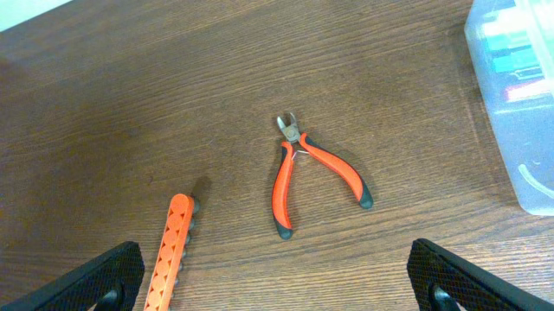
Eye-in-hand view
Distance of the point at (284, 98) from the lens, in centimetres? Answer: 27.4 cm
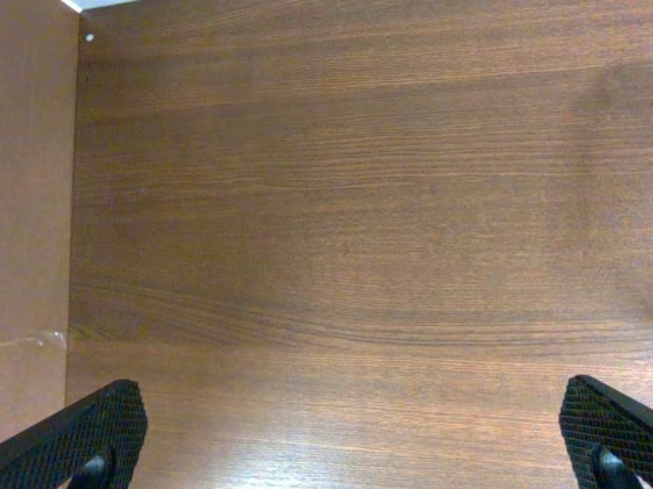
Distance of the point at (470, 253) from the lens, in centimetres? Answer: 42.4 cm
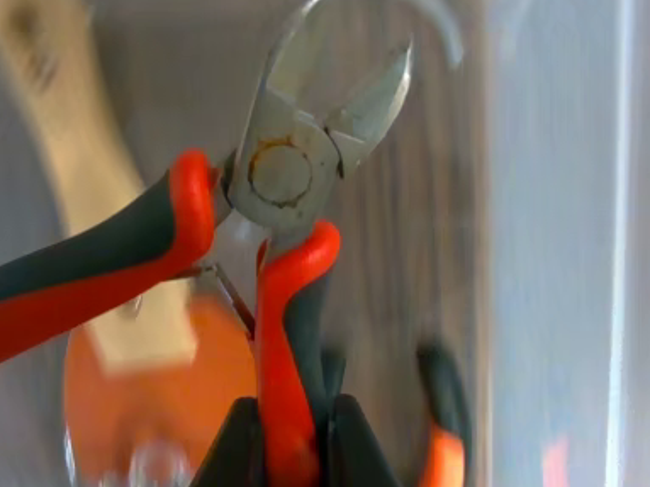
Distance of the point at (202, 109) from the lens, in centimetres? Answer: 17.8 cm
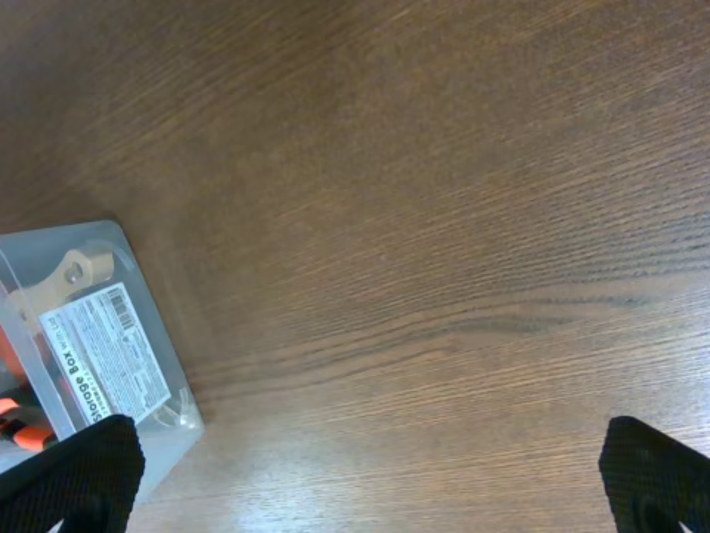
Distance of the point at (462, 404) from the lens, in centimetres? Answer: 27.3 cm
